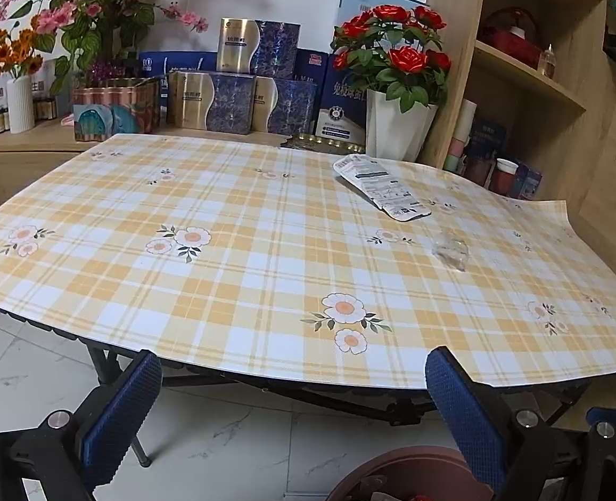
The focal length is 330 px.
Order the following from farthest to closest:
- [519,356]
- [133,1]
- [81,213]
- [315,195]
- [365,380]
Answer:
[133,1] → [315,195] → [81,213] → [519,356] → [365,380]

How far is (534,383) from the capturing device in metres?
0.23

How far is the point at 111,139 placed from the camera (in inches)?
23.17

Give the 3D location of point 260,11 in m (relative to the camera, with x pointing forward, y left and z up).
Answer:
(0.827, 0.138, 0.755)

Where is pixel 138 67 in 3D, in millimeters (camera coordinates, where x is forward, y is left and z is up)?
(814, 526, 582)

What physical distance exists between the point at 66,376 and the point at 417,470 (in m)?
0.78

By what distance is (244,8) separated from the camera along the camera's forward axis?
0.82 meters

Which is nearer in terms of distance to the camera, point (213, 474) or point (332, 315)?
point (332, 315)

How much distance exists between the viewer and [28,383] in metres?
0.54

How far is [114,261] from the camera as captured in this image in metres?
0.27

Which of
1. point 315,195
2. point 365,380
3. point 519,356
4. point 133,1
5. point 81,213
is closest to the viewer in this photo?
point 365,380

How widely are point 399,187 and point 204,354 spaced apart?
17.41 inches

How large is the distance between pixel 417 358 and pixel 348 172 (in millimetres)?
350

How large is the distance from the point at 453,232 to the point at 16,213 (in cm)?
63.5

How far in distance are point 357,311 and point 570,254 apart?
1.931 ft

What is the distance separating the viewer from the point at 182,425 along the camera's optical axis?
1.970 feet

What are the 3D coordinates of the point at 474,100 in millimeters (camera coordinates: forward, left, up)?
(921, -567, 502)

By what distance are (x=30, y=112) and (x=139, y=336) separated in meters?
1.11

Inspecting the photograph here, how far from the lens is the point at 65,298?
219mm

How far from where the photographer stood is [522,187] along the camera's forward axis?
2.738 ft

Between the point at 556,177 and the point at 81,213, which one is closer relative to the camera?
the point at 81,213

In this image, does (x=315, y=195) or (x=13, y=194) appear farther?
(x=13, y=194)

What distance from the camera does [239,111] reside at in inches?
32.04
